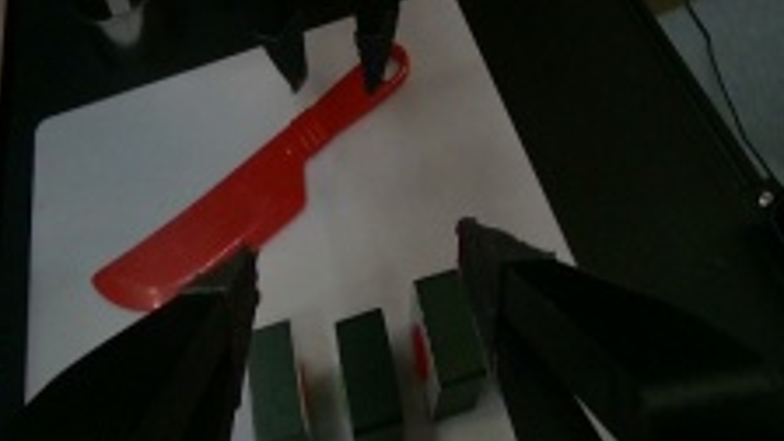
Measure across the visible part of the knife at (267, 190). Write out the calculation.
True span ≈ 3.6 cm
Edges: (245, 163), (289, 218)
Span in the image = √((289 − 245)² + (218 − 163)²) = 70 px
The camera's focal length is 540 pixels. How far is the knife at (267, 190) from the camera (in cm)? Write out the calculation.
Depth = focal length × true span ÷ span in the image = 540 × 3.6 ÷ 70 = 27.8 cm
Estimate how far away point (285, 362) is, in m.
0.217
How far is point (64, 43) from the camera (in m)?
0.352
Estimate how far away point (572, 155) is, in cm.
29.7
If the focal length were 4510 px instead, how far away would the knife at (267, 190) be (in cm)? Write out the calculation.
Depth = focal length × true span ÷ span in the image = 4510 × 3.6 ÷ 70 = 231.9 cm
